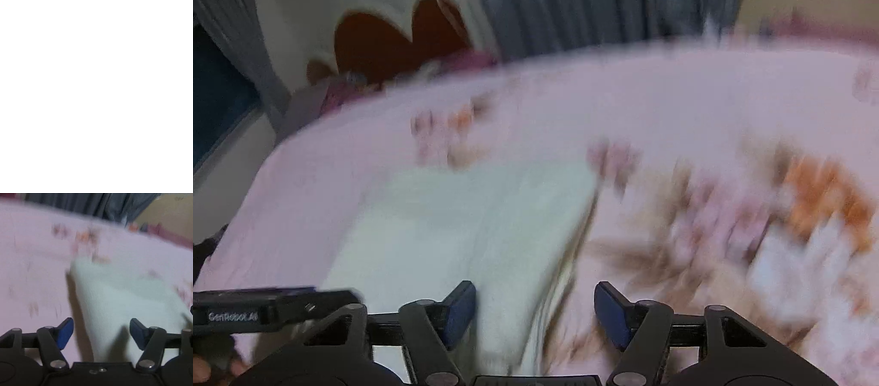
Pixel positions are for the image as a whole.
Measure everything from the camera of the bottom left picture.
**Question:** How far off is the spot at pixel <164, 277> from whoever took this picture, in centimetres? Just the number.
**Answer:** 36.3

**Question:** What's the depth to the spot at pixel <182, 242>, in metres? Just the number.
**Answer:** 1.654

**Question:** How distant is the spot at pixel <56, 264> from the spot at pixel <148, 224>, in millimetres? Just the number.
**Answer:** 1680

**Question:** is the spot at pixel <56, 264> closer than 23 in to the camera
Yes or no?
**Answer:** yes

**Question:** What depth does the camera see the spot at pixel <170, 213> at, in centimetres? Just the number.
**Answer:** 150.3

